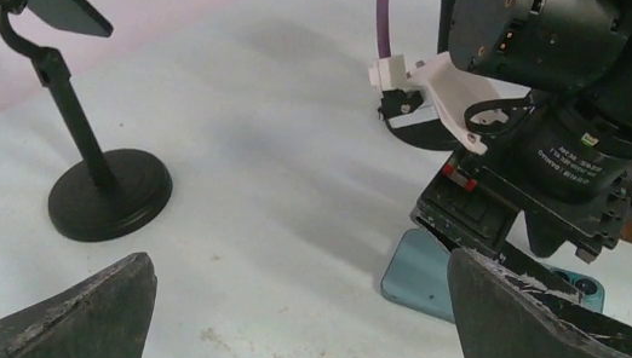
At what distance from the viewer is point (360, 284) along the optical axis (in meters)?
0.39

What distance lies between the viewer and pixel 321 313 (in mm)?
374

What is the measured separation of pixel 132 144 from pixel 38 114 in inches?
6.01

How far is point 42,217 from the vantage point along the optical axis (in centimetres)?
47.2

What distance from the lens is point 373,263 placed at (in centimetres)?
40.5

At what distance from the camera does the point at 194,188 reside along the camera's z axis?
48.7 cm

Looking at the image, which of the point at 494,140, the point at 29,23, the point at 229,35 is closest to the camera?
the point at 494,140

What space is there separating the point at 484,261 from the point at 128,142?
0.49m

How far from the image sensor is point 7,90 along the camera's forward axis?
629 mm

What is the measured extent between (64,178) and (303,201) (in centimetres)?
22.9

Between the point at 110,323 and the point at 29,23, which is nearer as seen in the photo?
the point at 110,323

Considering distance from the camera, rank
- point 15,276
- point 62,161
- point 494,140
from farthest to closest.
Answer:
point 62,161 > point 15,276 > point 494,140

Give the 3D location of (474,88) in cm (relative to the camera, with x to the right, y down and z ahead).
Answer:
(8.9, -5.1, 29.9)

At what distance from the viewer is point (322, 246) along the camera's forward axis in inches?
16.62

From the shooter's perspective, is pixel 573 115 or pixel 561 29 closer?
pixel 561 29

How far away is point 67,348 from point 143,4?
2.290 feet

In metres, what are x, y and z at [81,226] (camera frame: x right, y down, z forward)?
(-0.203, 0.042, 0.444)

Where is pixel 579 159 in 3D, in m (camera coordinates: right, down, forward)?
(0.132, -0.010, 0.263)

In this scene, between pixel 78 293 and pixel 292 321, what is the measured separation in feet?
0.91

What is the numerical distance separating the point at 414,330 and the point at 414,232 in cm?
8.8

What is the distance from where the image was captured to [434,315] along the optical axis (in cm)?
36.4

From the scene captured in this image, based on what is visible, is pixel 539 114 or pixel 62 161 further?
pixel 62 161

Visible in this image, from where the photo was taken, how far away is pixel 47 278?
0.42 metres
